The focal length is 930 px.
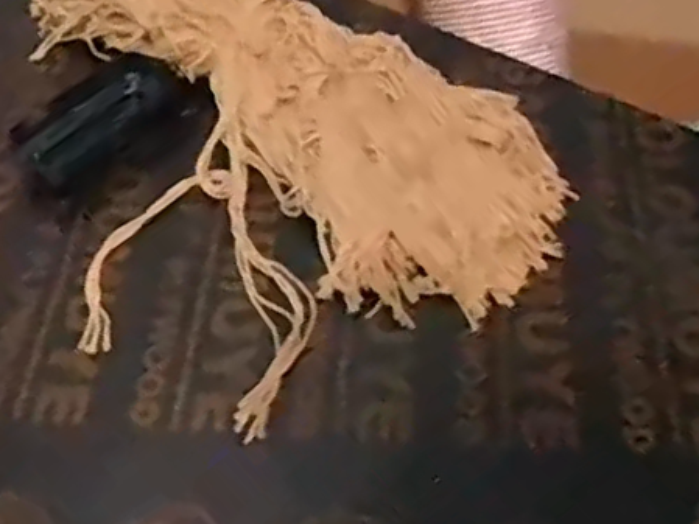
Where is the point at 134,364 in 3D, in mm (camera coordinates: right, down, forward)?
(-114, 54, 493)

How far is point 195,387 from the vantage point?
0.483 metres

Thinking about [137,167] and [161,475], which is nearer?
[161,475]

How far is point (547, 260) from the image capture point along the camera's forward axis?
1.734ft

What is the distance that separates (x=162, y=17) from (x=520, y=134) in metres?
0.243

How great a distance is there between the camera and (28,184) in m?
0.565

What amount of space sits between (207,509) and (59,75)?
1.085 ft

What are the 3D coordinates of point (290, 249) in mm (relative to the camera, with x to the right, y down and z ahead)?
(-34, -7, 535)

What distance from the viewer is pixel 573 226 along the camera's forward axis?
541 millimetres

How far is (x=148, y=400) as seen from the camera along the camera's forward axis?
479 millimetres

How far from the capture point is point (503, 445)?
459 millimetres

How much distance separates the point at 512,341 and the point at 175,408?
0.180m

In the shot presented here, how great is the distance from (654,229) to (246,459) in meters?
0.268

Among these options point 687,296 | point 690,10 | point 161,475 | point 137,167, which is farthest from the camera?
point 690,10

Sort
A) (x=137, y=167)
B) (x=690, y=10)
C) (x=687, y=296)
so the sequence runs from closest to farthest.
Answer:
(x=687, y=296)
(x=137, y=167)
(x=690, y=10)

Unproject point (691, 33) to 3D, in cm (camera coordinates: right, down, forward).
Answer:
(47.2, -31.6, 129.4)

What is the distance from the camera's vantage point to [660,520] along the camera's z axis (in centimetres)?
43.7

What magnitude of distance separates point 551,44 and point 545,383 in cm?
71.5

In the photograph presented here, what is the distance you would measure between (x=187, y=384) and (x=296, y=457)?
0.072 metres

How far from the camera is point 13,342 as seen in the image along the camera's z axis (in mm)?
498

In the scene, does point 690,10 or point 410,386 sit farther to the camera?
point 690,10

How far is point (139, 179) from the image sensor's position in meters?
0.569

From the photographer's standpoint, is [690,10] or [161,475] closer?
[161,475]
